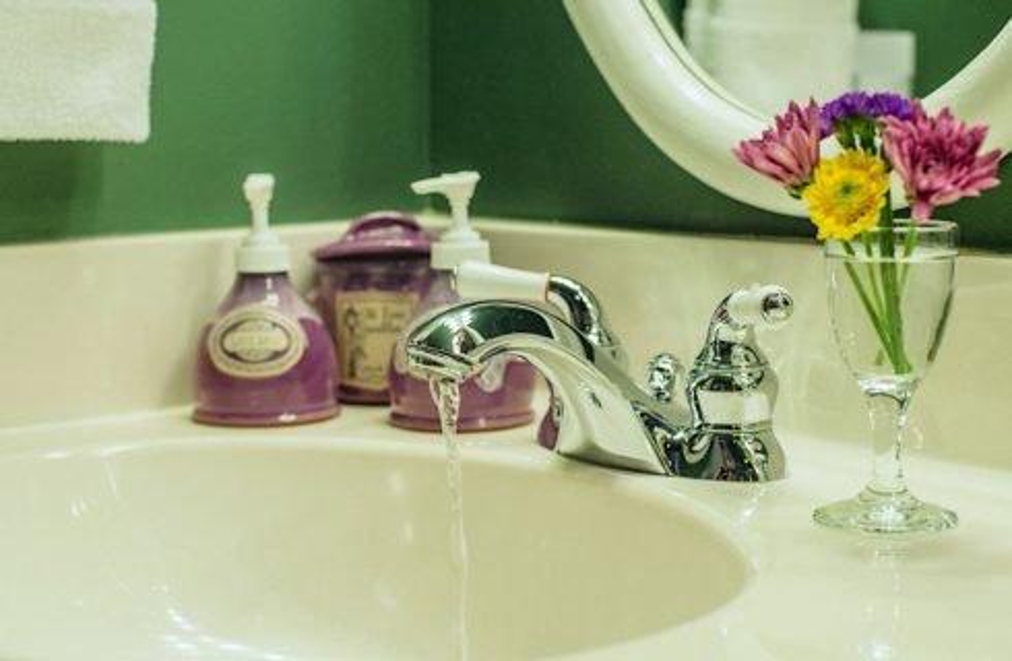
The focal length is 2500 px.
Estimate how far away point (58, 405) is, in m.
1.443
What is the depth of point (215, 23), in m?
1.509
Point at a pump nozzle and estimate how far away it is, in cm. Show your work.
Pixel: (461, 226)
Opposite edges: (449, 174), (461, 263)
Size in pixels = sqrt((461 - 449)^2 + (263 - 174)^2) = 90 px
Real size: about 5.2 cm
Distance from the camera = focal length * real size / size in pixels = 2500 * 5.2 / 90 = 144.4 cm
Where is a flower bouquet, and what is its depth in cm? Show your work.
Pixel: (882, 259)
Opposite edges: (866, 93), (899, 531)
Size in pixels = sqrt((899 - 866)^2 + (531 - 93)^2) = 439 px
Real size: about 20.8 cm
Distance from the camera = focal length * real size / size in pixels = 2500 * 20.8 / 439 = 118.5 cm
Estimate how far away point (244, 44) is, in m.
1.526
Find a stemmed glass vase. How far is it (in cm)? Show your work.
Pixel: (889, 354)
Opposite edges: (884, 531), (897, 222)
Size in pixels = sqrt((897 - 884)^2 + (531 - 222)^2) = 309 px
Real size: about 14.8 cm
Distance from the camera = focal length * real size / size in pixels = 2500 * 14.8 / 309 = 119.7 cm
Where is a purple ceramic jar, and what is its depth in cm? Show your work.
Pixel: (370, 298)
Opposite edges: (354, 401), (387, 211)
Size in pixels = sqrt((387 - 354)^2 + (401 - 211)^2) = 193 px
Real size: about 11.6 cm
Distance from the camera = focal length * real size / size in pixels = 2500 * 11.6 / 193 = 150.3 cm
